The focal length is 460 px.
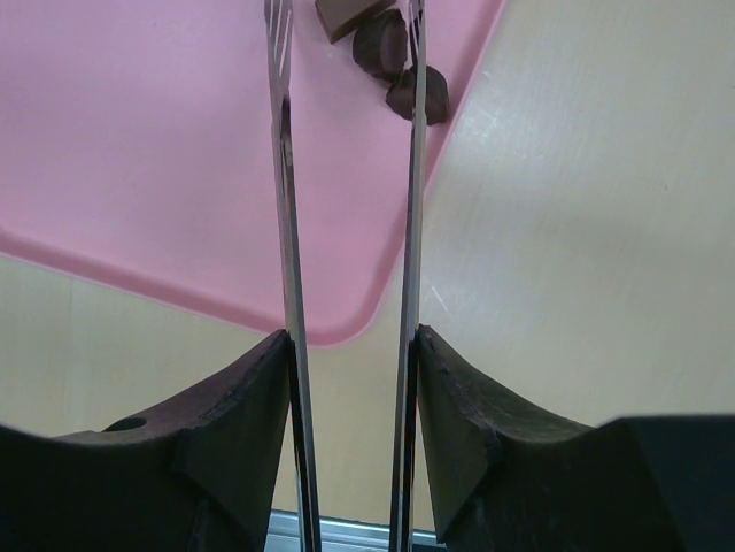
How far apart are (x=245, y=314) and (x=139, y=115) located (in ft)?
0.37

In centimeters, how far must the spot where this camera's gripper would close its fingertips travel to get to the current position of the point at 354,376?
12.9

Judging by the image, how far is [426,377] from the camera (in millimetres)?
120

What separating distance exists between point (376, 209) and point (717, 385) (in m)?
0.26

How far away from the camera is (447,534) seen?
0.307ft

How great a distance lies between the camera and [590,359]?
0.28 meters

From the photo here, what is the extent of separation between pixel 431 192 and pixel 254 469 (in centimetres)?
17.6

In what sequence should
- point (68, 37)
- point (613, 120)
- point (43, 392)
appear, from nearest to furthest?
point (68, 37) < point (613, 120) < point (43, 392)

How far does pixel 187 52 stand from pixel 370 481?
0.27m

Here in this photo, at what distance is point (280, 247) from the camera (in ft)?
0.79

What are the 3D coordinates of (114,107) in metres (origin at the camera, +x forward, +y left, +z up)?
(0.214, 0.122, 0.082)

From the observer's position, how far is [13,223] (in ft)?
0.74

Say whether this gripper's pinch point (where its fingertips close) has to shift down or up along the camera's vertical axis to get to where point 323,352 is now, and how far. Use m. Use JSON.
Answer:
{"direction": "down", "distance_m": 0.023}

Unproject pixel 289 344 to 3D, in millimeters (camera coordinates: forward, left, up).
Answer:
(141, 25, -20)

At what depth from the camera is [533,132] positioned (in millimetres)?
235

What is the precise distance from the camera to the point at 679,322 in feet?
0.91

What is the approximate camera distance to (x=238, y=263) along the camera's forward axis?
0.24 m

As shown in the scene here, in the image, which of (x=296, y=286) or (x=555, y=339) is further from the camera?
(x=555, y=339)

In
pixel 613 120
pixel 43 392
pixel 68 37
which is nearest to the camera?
pixel 68 37

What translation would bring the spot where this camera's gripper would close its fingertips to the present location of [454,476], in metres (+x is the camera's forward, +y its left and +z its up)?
(-0.065, -0.021, -0.018)

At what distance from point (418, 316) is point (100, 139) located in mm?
187

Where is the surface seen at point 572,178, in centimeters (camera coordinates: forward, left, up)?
(24.5, -11.0, 5.4)

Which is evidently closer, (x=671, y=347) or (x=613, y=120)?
(x=613, y=120)

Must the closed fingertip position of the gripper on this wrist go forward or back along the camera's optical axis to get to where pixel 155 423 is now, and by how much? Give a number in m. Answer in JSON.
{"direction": "back", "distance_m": 0.075}

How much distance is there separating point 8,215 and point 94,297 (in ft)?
0.18

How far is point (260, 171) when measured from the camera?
0.750ft

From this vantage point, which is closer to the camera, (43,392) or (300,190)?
(300,190)
